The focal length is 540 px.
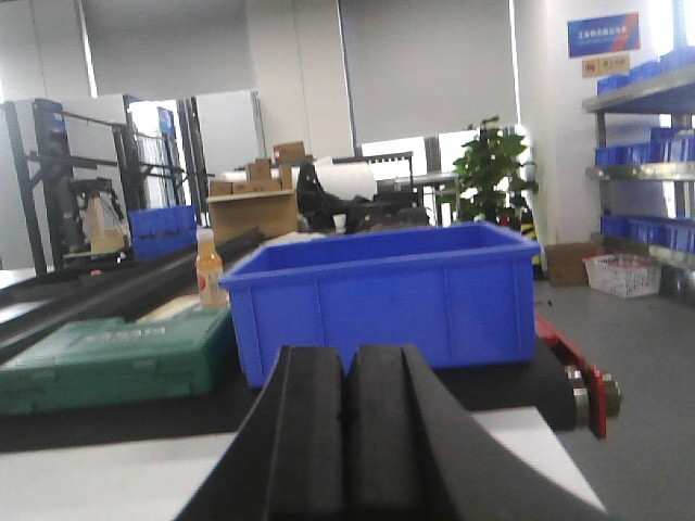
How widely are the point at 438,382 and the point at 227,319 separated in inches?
35.59

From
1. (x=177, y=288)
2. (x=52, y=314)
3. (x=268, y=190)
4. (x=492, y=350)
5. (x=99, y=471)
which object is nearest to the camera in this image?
(x=99, y=471)

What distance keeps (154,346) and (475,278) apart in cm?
50.6

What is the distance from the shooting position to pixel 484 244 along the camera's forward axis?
3.512 ft

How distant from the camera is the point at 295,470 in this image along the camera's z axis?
0.08m

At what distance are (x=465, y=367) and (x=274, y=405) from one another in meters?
0.76

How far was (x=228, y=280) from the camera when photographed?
0.78 metres

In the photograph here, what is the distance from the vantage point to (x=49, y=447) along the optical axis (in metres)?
0.79

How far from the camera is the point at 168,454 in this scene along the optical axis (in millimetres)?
734

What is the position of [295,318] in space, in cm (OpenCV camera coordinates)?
(-7.7, 11.4, 80.3)

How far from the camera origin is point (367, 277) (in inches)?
31.05

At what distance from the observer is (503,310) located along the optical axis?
789 millimetres

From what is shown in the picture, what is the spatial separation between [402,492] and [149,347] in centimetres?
84.1

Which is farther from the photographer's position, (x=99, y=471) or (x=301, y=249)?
(x=301, y=249)

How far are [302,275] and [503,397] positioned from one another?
1.093ft

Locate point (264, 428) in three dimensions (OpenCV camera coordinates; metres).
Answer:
(-0.014, 0.032, 0.091)

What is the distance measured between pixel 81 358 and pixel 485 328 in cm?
61.5

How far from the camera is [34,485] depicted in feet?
2.26

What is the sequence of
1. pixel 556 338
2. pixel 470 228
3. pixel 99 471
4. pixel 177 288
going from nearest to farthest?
1. pixel 99 471
2. pixel 556 338
3. pixel 470 228
4. pixel 177 288

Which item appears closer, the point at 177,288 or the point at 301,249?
the point at 301,249

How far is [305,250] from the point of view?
1.11m

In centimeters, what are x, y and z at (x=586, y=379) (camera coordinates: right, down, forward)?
(33.9, 19.4, 76.5)

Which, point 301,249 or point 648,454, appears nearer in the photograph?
point 301,249
